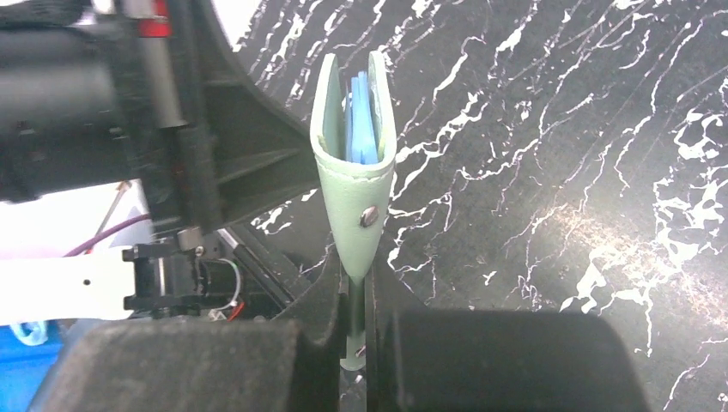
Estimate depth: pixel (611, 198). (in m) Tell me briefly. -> Pixel (611, 198) appears at a camera distance of 0.323 m.
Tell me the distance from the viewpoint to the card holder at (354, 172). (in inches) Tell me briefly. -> The camera sees the card holder at (354, 172) at a depth of 3.4 in.
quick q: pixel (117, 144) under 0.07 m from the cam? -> No.
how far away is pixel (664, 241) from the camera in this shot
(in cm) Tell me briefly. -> The camera sees pixel (664, 241) at a depth of 30.2 cm.
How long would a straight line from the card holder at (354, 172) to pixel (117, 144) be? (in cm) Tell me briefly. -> Measured in 3D, the distance from the card holder at (354, 172) to pixel (117, 144) is 9.1 cm.
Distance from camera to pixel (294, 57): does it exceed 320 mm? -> Yes.
